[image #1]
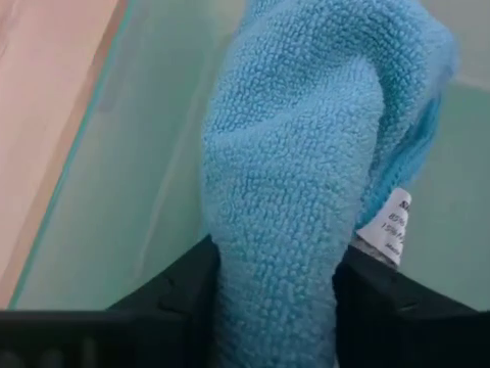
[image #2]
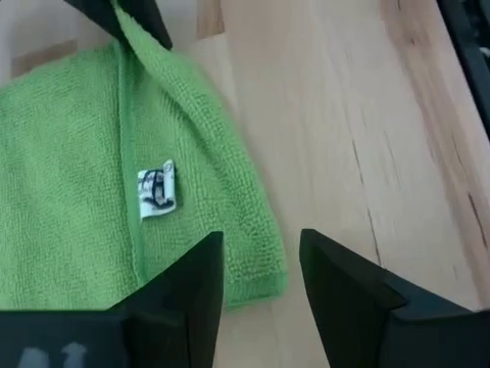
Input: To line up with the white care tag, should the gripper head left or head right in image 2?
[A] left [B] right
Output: A
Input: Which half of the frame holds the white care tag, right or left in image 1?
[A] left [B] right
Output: B
